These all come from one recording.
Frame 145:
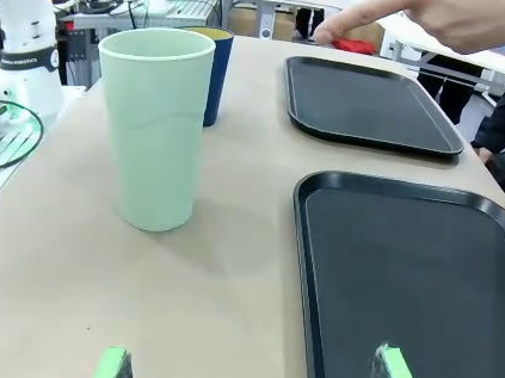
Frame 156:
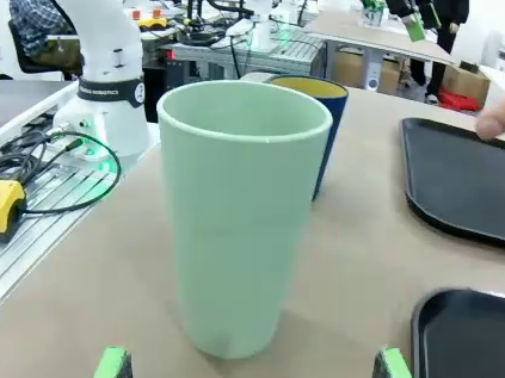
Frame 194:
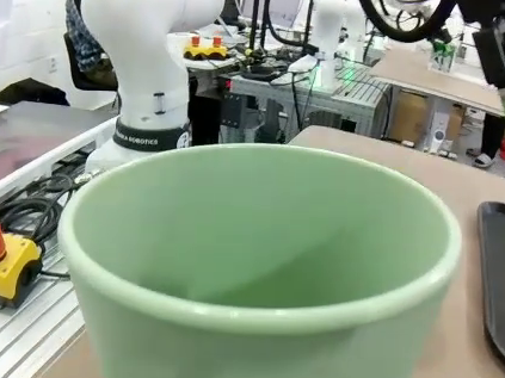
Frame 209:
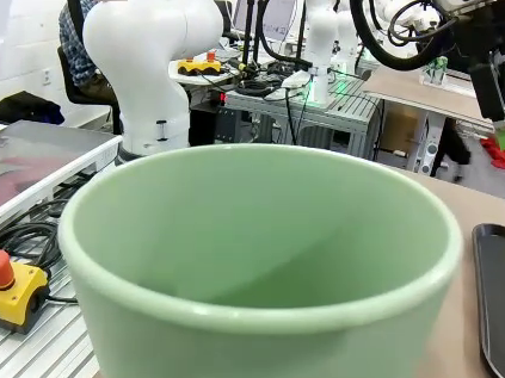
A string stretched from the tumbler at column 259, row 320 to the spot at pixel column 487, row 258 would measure 56 centimetres.
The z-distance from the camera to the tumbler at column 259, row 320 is 5 centimetres.
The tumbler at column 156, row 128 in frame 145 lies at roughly 31 centimetres from the camera.
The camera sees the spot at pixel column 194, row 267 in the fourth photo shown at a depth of 13 centimetres.
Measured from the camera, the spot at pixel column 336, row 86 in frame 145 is 74 centimetres away.
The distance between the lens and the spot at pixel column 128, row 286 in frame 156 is 32 centimetres.
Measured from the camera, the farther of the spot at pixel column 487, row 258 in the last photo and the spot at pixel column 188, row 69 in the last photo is the spot at pixel column 188, row 69 in the last photo.
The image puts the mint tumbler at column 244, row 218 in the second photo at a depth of 20 centimetres.
